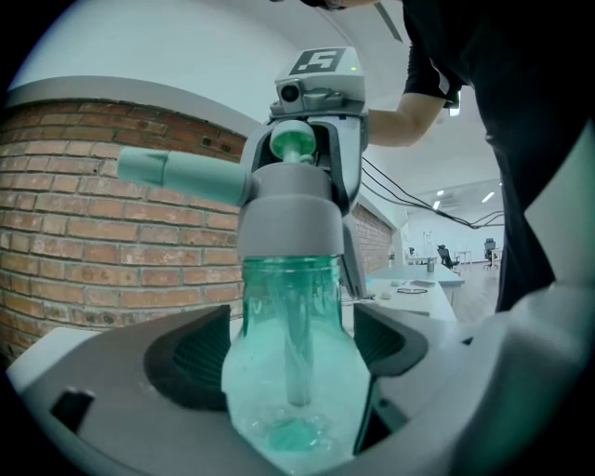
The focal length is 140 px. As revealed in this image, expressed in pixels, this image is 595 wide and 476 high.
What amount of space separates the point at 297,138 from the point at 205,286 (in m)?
0.454

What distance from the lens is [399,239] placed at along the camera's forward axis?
2512 mm

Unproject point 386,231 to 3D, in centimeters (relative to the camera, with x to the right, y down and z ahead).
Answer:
(157.5, -10.6, 217.8)

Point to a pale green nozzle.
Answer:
[172,173]

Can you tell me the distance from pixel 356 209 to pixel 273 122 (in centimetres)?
128.1

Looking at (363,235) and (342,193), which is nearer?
(342,193)

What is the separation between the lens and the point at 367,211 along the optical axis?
1487 mm

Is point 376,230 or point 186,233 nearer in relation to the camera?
point 186,233

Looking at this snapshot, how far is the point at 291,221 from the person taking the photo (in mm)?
79

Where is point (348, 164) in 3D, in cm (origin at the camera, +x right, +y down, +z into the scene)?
(3.6, -5.0, 8.6)

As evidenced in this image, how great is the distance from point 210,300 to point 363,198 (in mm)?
1224

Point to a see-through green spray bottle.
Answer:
[290, 372]

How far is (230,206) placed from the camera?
456 mm

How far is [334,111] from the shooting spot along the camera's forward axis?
0.342 ft

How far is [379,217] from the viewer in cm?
167.0

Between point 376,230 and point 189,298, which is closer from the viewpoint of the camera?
point 189,298

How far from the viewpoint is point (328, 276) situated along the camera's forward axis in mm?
65

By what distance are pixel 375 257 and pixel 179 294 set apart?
180.0 centimetres

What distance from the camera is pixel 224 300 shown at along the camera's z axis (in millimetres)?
405
